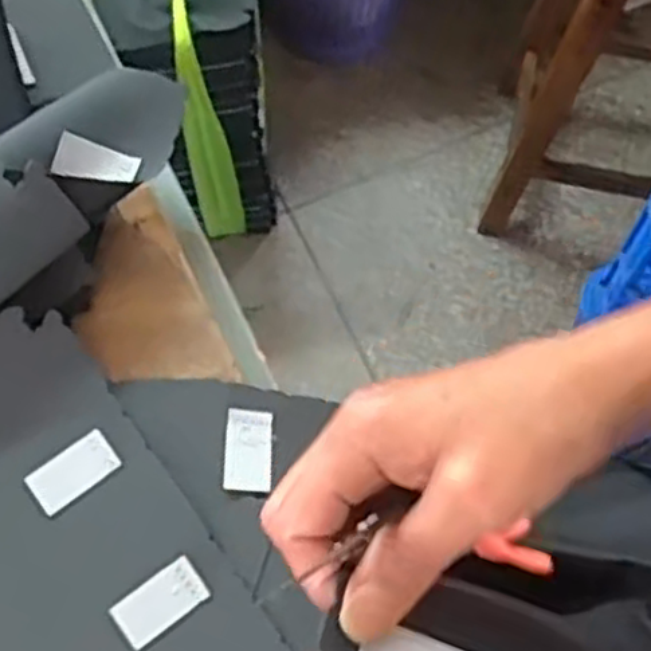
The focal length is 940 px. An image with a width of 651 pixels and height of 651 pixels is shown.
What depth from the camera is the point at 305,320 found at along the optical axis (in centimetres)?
131.6

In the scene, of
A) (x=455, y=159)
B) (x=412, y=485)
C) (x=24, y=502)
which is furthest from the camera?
(x=455, y=159)

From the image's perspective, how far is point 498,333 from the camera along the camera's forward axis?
1290mm

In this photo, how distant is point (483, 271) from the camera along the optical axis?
1318 mm

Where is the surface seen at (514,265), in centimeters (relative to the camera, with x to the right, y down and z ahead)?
(26.7, -8.6, 131.9)

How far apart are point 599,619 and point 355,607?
0.21 m

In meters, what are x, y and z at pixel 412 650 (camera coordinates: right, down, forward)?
(0.025, 0.091, 0.265)

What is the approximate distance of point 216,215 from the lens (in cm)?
128.6

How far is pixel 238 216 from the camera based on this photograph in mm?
1295

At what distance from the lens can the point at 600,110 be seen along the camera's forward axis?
1.42m

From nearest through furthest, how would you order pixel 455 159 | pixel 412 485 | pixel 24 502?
pixel 412 485 → pixel 24 502 → pixel 455 159

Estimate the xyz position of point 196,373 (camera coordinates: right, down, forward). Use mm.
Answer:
(-58, 22, 425)

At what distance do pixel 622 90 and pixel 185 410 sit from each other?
1.17 metres

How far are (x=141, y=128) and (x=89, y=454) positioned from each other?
0.15 m

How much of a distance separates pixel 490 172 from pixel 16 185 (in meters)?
1.07

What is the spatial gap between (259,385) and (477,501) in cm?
19.1

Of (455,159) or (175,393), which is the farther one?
(455,159)

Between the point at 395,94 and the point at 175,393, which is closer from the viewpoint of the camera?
the point at 175,393

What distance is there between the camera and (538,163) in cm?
115.8

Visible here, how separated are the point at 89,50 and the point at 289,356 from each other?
81.0 centimetres

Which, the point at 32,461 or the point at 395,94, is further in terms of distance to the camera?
the point at 395,94

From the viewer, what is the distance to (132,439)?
1.342 ft

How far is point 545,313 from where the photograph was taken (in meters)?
1.28
